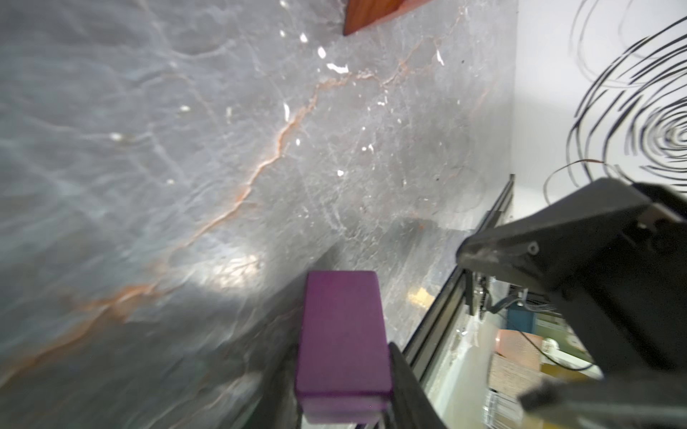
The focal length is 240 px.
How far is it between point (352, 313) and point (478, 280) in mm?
275

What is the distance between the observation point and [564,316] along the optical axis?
0.445ft

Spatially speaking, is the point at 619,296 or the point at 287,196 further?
the point at 619,296

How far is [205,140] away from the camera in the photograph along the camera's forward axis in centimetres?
6.6

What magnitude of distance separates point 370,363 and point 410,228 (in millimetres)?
109

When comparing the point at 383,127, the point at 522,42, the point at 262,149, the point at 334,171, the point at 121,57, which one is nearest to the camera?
the point at 121,57

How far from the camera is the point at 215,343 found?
7.3 centimetres

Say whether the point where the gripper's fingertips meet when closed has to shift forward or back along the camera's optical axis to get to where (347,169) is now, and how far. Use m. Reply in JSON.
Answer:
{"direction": "forward", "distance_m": 0.018}

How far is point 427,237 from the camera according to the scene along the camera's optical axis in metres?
0.194

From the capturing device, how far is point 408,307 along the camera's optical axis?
0.178m

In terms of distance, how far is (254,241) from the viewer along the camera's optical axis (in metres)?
0.080

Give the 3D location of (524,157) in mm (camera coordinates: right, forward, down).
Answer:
(409, 535, -124)

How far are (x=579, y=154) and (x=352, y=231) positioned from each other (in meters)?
0.614

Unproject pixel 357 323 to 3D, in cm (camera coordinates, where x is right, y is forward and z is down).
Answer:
(0.6, 8.3, 3.4)

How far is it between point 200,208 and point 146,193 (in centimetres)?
1.2

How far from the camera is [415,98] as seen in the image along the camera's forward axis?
16.0cm

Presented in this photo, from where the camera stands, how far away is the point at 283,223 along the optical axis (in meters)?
0.088

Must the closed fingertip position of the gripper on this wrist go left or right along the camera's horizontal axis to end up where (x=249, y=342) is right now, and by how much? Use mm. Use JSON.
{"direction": "left", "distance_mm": 31}

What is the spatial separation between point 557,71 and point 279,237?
0.641m

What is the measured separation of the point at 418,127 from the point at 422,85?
2.8cm

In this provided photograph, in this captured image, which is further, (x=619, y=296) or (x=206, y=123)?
(x=619, y=296)

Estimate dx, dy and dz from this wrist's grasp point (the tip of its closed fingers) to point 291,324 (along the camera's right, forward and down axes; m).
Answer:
(-0.020, 0.000, -0.011)

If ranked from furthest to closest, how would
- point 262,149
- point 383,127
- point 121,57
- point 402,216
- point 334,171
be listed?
point 402,216, point 383,127, point 334,171, point 262,149, point 121,57

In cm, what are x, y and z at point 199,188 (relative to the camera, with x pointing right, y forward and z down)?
(-3.9, 6.6, -0.7)

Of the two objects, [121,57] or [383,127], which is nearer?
[121,57]

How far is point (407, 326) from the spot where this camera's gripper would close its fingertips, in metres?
0.099

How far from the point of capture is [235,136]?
0.073 m
